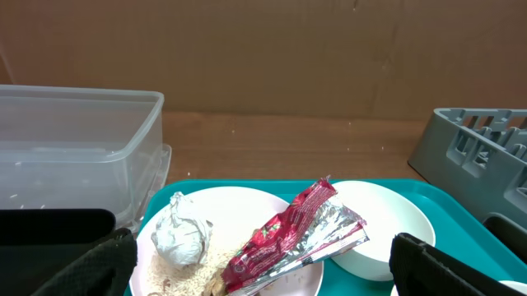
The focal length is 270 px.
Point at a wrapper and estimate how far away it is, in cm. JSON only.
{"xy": [182, 233], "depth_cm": 23.6}
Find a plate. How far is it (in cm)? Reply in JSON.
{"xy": [239, 206], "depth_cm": 33.1}
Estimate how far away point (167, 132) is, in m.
0.507
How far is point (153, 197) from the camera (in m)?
0.321
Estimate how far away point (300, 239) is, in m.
0.224
